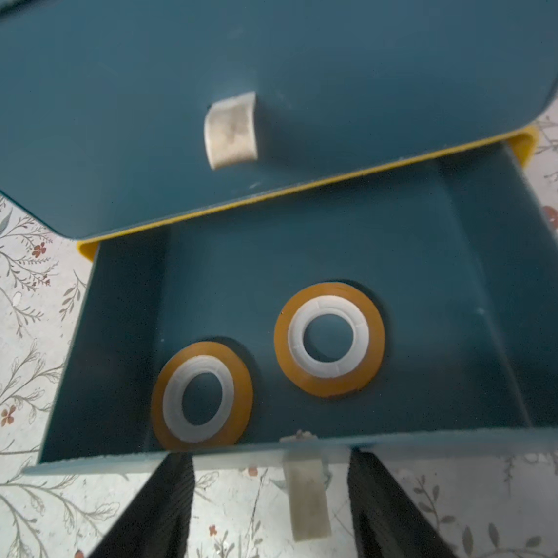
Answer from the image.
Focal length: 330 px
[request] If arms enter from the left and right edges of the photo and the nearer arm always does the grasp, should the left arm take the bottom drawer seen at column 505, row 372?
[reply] no
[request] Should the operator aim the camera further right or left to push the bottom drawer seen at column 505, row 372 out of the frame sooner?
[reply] left
